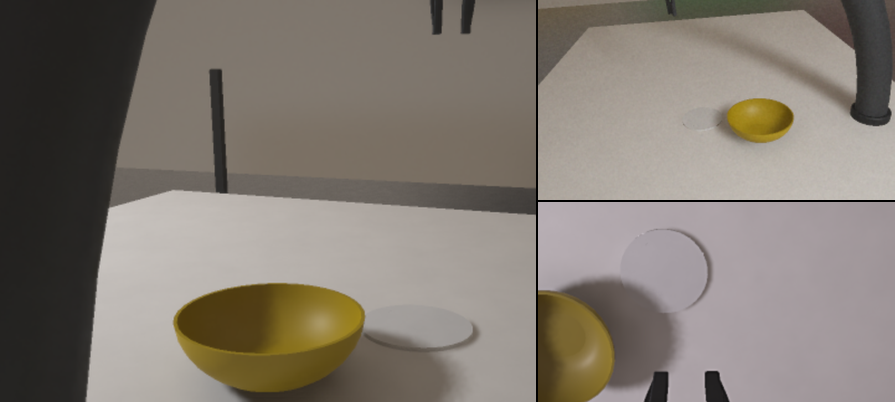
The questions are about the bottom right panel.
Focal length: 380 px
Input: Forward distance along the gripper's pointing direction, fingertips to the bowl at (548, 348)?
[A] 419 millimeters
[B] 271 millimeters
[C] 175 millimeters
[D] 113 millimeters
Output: B
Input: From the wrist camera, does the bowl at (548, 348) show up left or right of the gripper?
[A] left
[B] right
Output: A
